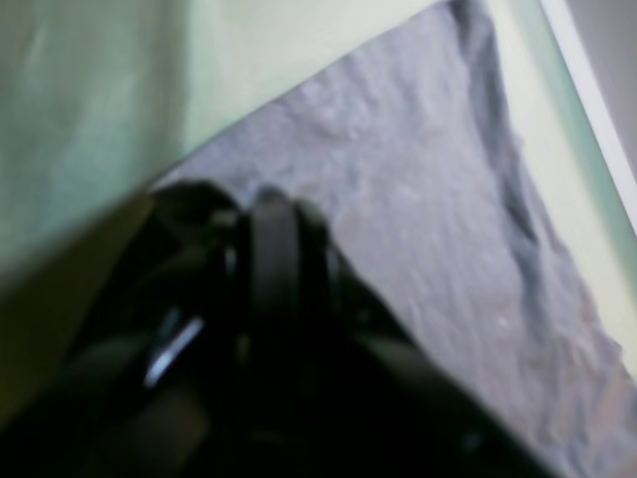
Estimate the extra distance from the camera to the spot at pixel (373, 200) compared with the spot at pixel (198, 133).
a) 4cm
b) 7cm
b
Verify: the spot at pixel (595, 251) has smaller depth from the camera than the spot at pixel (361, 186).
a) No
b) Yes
a
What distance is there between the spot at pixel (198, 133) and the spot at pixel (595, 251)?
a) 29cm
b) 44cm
b
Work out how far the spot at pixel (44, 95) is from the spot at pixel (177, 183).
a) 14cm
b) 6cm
b
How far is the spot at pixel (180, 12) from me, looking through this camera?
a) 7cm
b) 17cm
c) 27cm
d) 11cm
c
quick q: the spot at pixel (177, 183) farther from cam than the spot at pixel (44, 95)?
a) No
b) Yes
b
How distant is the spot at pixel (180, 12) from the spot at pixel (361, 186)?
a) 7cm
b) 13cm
b
